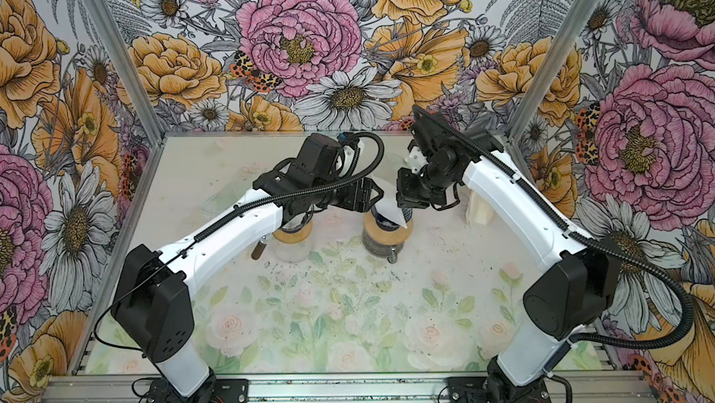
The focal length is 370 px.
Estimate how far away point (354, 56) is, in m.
1.061
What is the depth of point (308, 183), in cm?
62.4
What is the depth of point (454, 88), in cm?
114.9
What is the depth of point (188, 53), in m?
1.052
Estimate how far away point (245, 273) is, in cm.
94.2
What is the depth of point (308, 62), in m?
1.079
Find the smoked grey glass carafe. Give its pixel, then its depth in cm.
(378, 249), 94.0 cm
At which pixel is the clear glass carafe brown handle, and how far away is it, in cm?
(289, 252), 96.0 cm
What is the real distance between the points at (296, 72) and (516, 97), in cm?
69.5
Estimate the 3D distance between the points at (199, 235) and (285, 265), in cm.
47.6
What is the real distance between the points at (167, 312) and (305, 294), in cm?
50.3
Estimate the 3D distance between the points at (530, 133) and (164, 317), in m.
1.179
